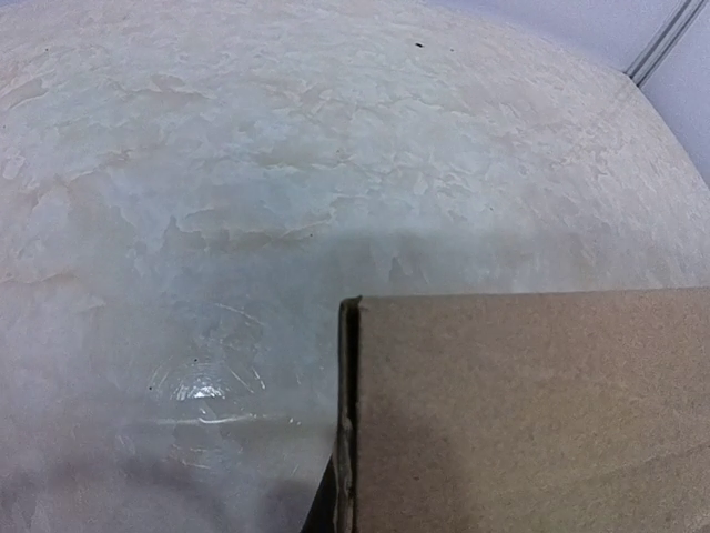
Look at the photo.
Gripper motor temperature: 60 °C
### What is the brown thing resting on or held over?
A pale, marbled surface

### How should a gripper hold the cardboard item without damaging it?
Grip it gently by its edges so the cardboard doesn't get crushed or bent.

### Could you estimate how far the spot located at (533, 411) is from the camera? In m, please. A rough figure will do. Number only.
0.05

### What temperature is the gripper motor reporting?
60 °C

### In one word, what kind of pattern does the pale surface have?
Marbled

### please estimate depth for the surface at (516, 59)
In m, please. A rough figure will do. Number only.
0.36

